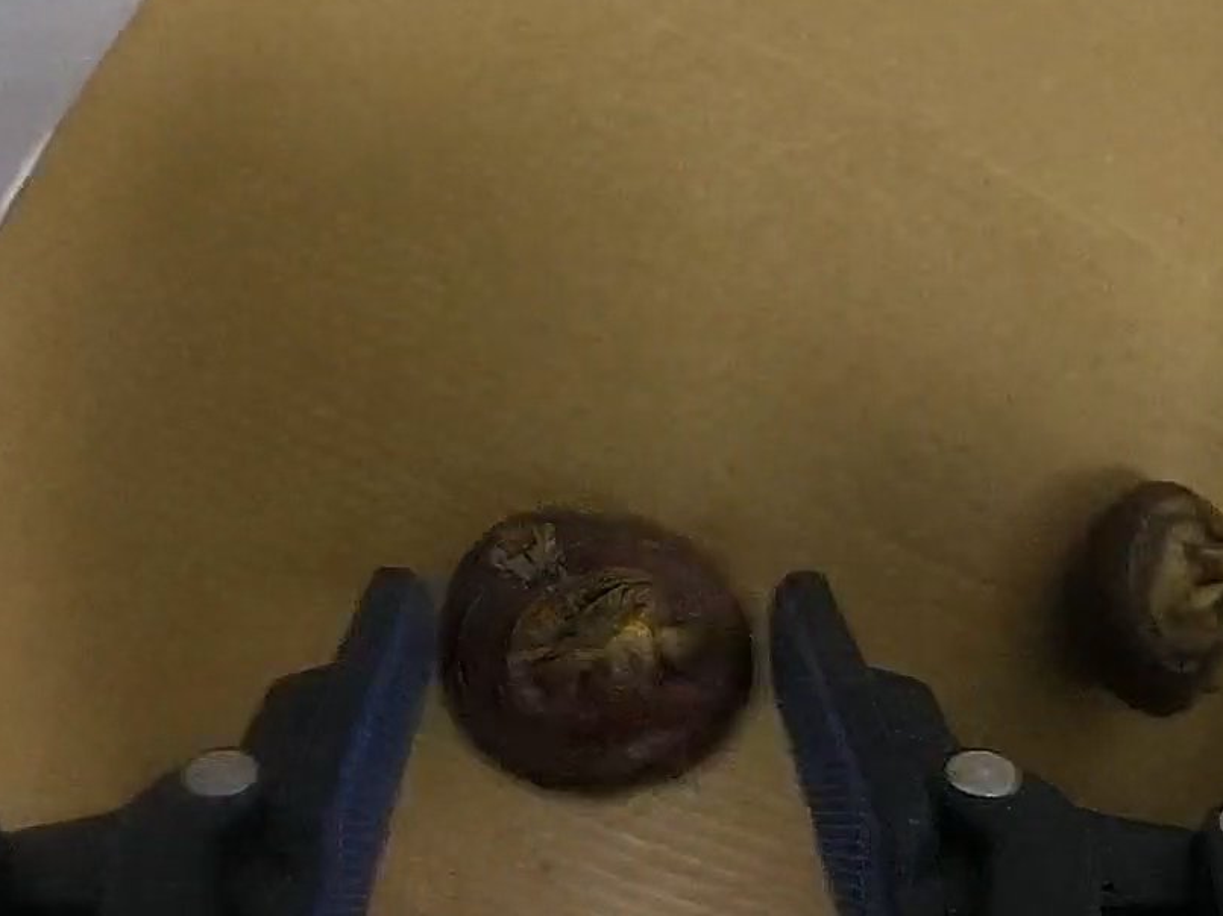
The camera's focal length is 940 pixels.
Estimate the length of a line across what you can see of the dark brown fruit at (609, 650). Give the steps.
Physical size ~ 3.8 cm
Opposite edges: (443, 650), (750, 650)
Apparent size = 750 - 443 = 307 px
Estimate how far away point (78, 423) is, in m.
0.139
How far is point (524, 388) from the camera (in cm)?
14.9
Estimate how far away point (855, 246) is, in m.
0.162
